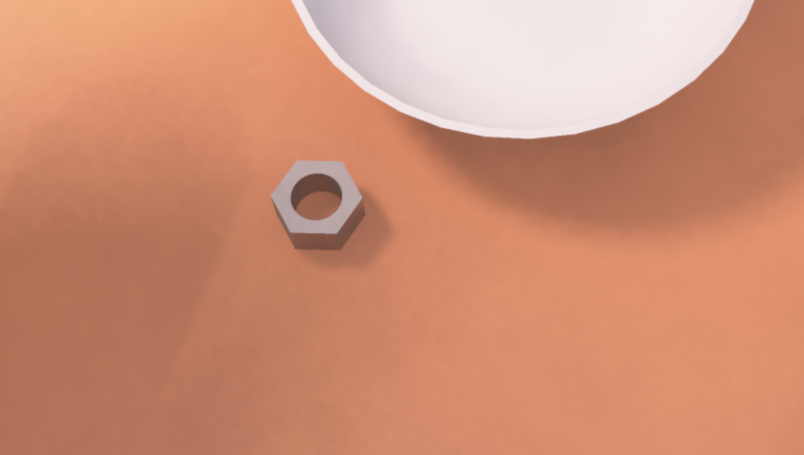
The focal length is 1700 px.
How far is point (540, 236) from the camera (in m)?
0.551
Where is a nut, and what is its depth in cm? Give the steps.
Pixel: (307, 184)
Edges: (296, 162), (341, 247)
Size in pixels = sqrt((341 - 296)^2 + (247 - 162)^2) = 96 px
Actual size: about 3.2 cm
Distance from the camera = focal length * actual size / size in pixels = 1700 * 3.2 / 96 = 56.7 cm
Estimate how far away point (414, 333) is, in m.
0.540
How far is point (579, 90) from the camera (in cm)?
56.3
